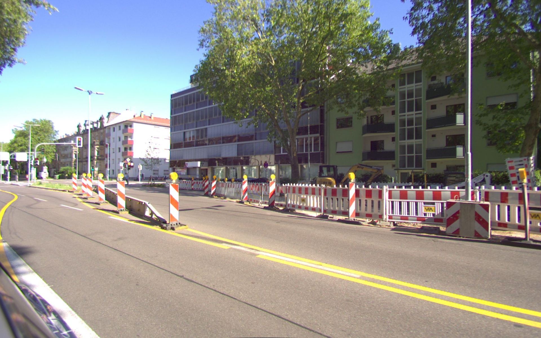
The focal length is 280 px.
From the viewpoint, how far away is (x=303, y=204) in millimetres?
10542

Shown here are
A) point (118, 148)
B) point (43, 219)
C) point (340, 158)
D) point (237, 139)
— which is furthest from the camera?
point (118, 148)

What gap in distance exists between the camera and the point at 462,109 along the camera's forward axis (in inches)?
1145

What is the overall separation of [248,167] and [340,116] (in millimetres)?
15372

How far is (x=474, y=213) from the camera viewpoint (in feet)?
43.5

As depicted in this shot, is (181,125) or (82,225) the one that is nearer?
(82,225)

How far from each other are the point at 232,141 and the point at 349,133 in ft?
62.0

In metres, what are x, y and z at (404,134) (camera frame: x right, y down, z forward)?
(13.85, -3.31, 28.14)

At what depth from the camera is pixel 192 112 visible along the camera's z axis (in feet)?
165

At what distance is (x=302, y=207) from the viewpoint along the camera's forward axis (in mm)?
10623

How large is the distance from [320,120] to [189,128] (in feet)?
88.6

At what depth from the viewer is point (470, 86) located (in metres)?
6.58

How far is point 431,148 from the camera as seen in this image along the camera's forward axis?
89.5 ft

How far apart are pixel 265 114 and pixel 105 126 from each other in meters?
63.4

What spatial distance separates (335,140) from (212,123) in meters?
22.5

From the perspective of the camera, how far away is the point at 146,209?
9.42 m

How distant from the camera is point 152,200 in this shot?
1605 centimetres

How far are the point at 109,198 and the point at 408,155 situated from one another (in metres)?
26.0

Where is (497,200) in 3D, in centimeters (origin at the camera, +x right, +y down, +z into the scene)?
(540, 73, 655)

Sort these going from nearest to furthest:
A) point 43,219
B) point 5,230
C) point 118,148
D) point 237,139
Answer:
point 5,230, point 43,219, point 237,139, point 118,148

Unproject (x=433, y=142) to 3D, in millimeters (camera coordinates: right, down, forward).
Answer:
(16198, -2389, 27204)

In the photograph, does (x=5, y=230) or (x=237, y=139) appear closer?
(x=5, y=230)

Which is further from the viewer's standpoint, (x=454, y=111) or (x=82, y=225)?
(x=454, y=111)
